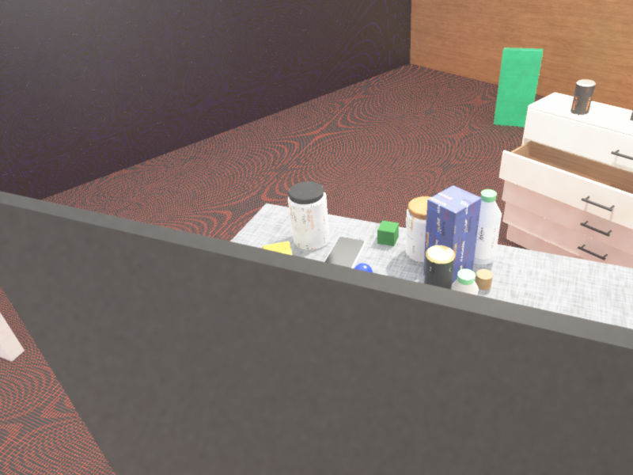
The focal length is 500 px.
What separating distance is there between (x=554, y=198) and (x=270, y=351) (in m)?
1.76

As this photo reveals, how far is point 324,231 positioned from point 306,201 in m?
0.10

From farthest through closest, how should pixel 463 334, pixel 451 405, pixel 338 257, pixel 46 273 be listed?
1. pixel 338 257
2. pixel 46 273
3. pixel 451 405
4. pixel 463 334

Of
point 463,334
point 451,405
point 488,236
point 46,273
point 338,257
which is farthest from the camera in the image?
point 338,257

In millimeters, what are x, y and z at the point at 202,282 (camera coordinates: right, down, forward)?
(-116, 46, 506)

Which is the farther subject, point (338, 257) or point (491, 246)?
point (338, 257)

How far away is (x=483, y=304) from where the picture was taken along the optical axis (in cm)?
38.4

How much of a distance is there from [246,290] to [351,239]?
729 millimetres

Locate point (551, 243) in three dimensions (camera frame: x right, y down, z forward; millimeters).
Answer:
(1022, 26, 2164)

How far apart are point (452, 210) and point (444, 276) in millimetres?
125

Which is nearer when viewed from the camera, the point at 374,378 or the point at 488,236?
the point at 374,378

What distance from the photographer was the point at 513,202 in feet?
7.18

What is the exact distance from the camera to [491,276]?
101.3cm

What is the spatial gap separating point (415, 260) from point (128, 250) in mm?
719

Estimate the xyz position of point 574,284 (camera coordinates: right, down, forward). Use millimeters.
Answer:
(526, 96, 1015)

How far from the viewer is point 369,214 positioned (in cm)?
273.4

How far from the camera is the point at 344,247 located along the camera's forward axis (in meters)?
1.17

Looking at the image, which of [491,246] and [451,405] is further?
[491,246]

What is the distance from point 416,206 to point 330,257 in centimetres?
22.9

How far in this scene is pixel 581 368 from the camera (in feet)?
1.20

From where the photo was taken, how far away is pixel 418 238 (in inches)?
42.21

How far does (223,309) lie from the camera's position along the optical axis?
51.7cm

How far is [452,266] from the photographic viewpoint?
36.31 inches
